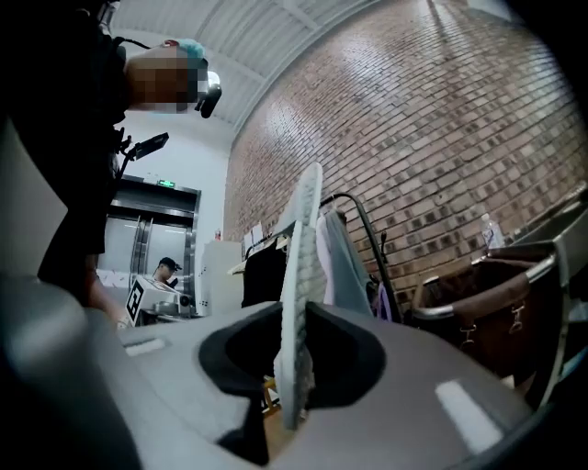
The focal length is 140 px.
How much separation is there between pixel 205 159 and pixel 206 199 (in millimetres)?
1166

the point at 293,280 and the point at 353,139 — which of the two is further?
the point at 353,139

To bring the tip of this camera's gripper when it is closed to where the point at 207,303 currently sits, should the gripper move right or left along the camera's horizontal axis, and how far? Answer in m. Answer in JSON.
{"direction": "left", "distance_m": 1.092}

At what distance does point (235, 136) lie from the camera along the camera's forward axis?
333.7 cm

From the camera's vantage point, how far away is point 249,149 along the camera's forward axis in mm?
2209

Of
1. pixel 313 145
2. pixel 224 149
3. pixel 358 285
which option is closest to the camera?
pixel 358 285

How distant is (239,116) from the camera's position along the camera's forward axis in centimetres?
311.7

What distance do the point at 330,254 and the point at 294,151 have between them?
49.21 inches

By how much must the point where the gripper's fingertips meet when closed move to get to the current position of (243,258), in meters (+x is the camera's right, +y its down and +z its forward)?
(-0.675, 0.255, 1.650)

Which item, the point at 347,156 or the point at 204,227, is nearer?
the point at 347,156

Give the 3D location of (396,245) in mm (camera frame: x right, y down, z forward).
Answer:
(487, 51, 585)

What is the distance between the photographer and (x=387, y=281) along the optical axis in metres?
0.416

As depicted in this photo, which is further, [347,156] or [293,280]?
[347,156]

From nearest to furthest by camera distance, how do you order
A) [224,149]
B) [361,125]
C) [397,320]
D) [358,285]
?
[358,285] < [397,320] < [361,125] < [224,149]

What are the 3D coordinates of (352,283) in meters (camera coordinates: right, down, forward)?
(0.126, 0.107, 0.287)

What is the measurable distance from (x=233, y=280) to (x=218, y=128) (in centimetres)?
436.4

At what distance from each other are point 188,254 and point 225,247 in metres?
1.168

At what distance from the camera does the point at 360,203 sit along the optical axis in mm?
532

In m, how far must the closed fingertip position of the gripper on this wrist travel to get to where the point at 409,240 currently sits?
0.694

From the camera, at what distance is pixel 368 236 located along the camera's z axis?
19.36 inches

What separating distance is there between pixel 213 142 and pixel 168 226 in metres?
2.545

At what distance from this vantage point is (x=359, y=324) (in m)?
0.067

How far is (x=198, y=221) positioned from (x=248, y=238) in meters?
1.408

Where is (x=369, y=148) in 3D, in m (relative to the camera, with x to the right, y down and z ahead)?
(0.455, -0.534, 0.712)

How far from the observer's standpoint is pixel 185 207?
2.280 metres

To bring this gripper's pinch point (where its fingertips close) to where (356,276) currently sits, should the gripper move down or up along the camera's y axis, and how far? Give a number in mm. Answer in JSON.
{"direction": "down", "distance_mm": 40}

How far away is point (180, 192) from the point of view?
7.328 ft
